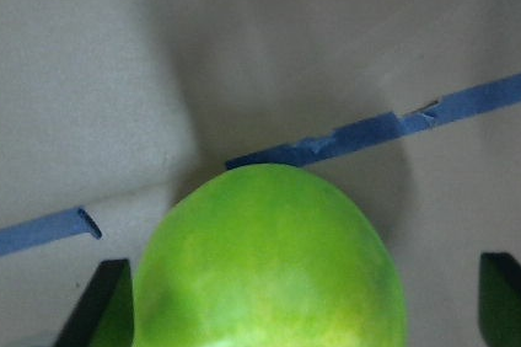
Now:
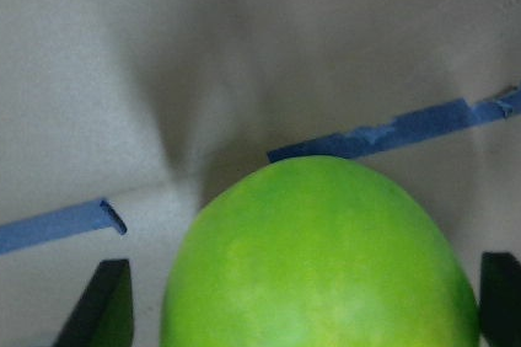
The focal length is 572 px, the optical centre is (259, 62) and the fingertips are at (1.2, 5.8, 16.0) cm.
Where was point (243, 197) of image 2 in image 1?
[200, 200]
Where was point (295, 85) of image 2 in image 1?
[248, 103]
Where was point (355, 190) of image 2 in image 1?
[295, 191]
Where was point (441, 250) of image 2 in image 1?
[366, 239]
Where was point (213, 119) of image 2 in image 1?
[176, 135]
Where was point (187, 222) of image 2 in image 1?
[155, 226]
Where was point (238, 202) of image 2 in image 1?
[195, 205]
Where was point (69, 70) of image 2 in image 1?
[49, 93]
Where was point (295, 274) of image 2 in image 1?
[239, 260]
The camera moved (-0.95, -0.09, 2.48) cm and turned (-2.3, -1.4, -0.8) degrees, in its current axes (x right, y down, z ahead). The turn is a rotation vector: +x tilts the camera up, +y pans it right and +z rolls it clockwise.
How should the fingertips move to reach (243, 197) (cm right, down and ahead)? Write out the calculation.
Match in image 1: (200, 200)
Lens distortion: small
With the camera's turn undone = (200, 200) rotated by (2.3, 1.4, 0.8) degrees = (213, 175)
Parallax in x = 213 - 243 = -30 px
Pixels from centre = 213 - 259 = -46 px
Depth = (focal length * move right - pixels from centre * move ahead) / parallax = (572 * (-0.95) - (-46) * 2.48) / (-30) = (-543.4 - (-114.08)) / (-30) = -429.32 / (-30) = 14.3 cm
Right of the camera = (x - centre x) * depth / focal length = (243 - 259) * 14.3 / 572 = -0.4 cm
Down from the camera = (y - centre y) * depth / focal length = (197 - 62) * 14.3 / 572 = 3.4 cm
Offset = (right, down, depth) - fingertips = (-0.4, 3.4, 14.3) - (1.2, 5.8, 16.0) = (-1.6, -2.4, -1.7) cm
Is that point where the fingertips would close? no
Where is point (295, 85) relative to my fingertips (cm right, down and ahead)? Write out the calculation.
Match in image 1: (248, 103)
Lens distortion: small
With the camera's turn undone = (248, 103) rotated by (2.3, 1.4, 0.8) degrees = (262, 80)
Parallax in x = 262 - 295 = -33 px
Pixels from centre = 262 - 259 = 3 px
Depth = (focal length * move right - pixels from centre * move ahead) / parallax = (572 * (-0.95) - 3 * 2.48) / (-33) = (-543.4 - 7.44) / (-33) = -550.84 / (-33) = 16.7 cm
Right of the camera = (x - centre x) * depth / focal length = (295 - 259) * 16.7 / 572 = 1.1 cm
Down from the camera = (y - centre y) * depth / focal length = (85 - 62) * 16.7 / 572 = 0.7 cm
Offset = (right, down, depth) - fingertips = (1.1, 0.7, 16.7) - (1.2, 5.8, 16.0) = (-0.1, -5.1, 0.7) cm
Is that point where the fingertips would close? no
